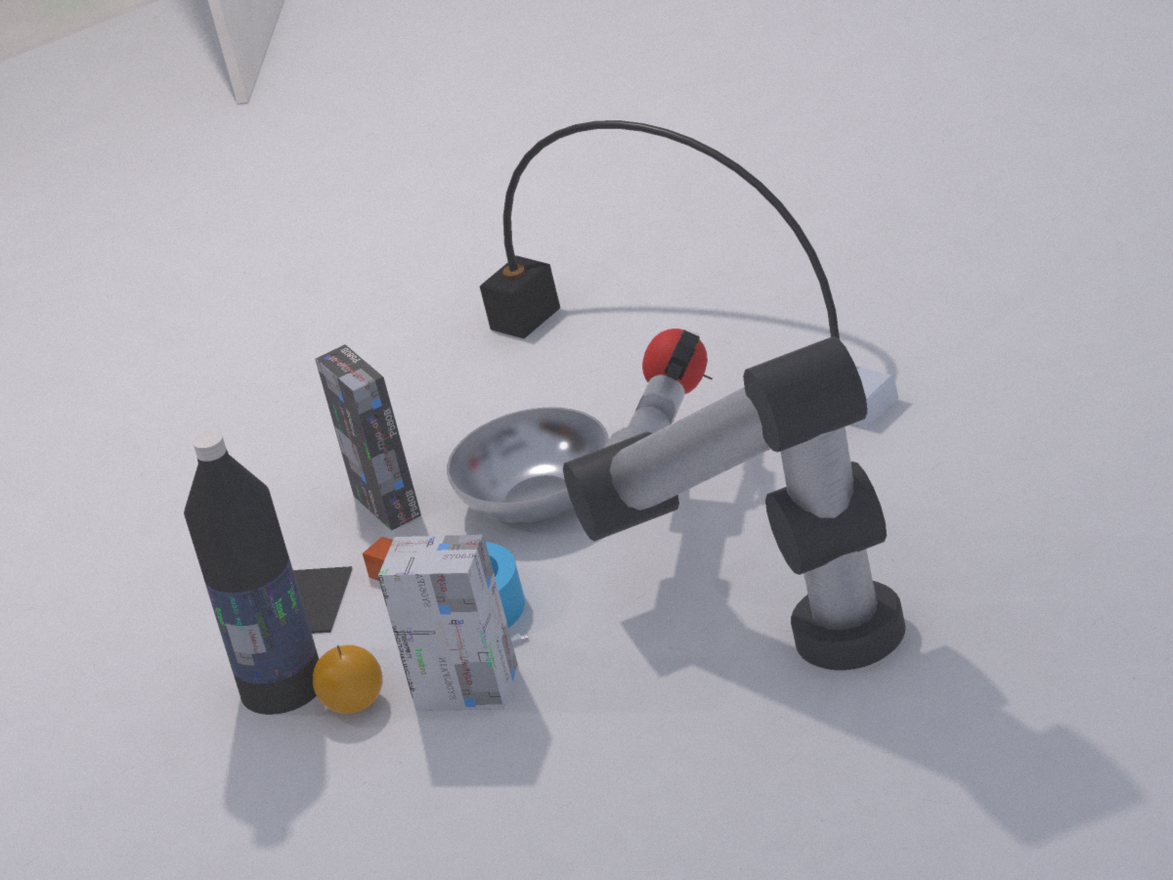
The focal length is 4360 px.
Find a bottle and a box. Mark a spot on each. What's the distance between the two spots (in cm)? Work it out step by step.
Bottle: at (249, 581), depth ≈ 431.5 cm
Box: at (368, 436), depth ≈ 457.1 cm
Gap across the image ≈ 17.7 cm
Depth gap = 457.1 − 431.5 = 25.6 cm
Total distance = √(gap across the image² + depth gap²) = √(17.7² + 25.6²) = 31.1 cm
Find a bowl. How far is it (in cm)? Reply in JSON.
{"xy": [522, 462], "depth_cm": 467.3}
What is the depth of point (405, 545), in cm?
430.4
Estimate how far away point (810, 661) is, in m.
4.29
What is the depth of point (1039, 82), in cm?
513.8
